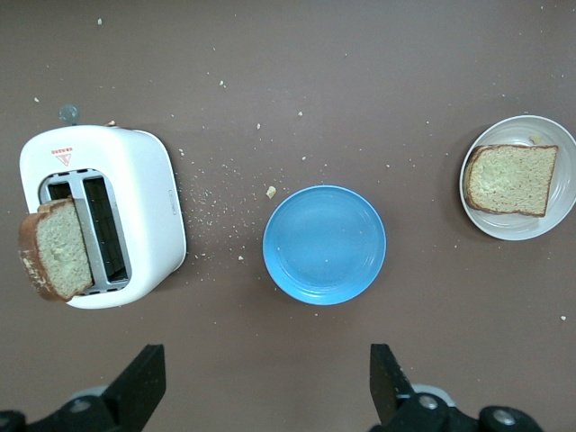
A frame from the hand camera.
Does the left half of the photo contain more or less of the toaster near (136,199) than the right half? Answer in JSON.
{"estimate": "more"}
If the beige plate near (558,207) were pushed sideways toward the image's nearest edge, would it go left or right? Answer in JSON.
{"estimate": "right"}
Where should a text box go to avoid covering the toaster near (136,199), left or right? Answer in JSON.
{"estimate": "right"}
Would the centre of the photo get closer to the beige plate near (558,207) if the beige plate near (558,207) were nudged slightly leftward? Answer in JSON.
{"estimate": "yes"}
